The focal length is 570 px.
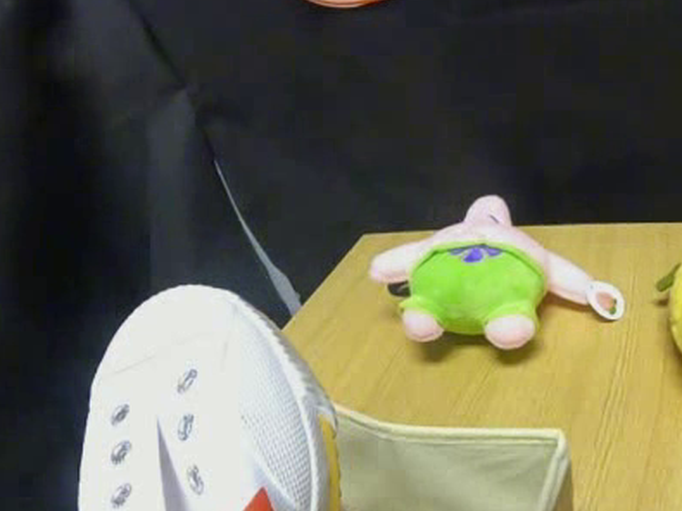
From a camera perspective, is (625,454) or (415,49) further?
(415,49)

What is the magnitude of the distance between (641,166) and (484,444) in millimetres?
663

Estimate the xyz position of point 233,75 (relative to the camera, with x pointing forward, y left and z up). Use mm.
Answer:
(995, 188, 390)

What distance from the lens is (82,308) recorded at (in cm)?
90.0

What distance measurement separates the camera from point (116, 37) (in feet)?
3.107

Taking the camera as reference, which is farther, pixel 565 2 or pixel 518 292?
pixel 565 2

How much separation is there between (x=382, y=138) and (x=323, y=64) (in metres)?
0.175

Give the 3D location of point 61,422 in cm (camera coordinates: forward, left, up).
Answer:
(83.7, 47.4, -31.3)

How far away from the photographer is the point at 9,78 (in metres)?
0.821

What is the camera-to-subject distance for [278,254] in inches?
47.93

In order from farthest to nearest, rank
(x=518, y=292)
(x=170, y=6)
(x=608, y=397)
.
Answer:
(x=170, y=6) > (x=518, y=292) > (x=608, y=397)

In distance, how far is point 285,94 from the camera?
97.5 cm

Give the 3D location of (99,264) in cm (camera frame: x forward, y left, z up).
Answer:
(93.2, 42.1, -0.9)

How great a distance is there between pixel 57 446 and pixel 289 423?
34.63 inches

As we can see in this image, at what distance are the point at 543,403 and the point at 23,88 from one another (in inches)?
37.34

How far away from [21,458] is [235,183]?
0.733m

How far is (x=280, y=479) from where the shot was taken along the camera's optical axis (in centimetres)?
13.5

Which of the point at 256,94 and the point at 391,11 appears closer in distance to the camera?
the point at 391,11

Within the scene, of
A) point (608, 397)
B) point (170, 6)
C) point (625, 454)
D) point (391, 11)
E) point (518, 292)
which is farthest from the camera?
point (170, 6)

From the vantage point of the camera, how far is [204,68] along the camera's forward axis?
1.009 m

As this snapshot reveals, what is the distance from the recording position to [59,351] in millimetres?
856

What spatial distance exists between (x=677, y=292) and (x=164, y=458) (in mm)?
451

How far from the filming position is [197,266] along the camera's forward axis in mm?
1093
